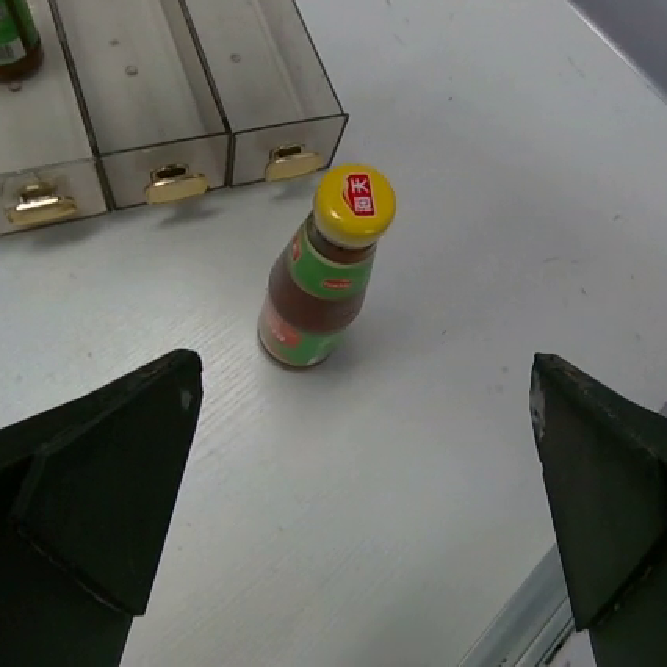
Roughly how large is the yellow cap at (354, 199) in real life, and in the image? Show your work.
Physical size ≈ 3.4 cm
Opposite edges: (354, 165), (354, 248)
Size in pixels = 248 - 165 = 83 px
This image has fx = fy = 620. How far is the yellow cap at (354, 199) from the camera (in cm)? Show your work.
Depth = focal length * physical size / size in pixels = 620 * 3.4 / 83 = 25.4 cm
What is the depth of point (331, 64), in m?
0.50
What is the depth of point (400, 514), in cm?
39.4
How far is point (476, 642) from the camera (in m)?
0.38
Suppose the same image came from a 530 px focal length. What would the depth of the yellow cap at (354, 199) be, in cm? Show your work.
Depth = focal length * physical size / size in pixels = 530 * 3.4 / 83 = 21.7 cm
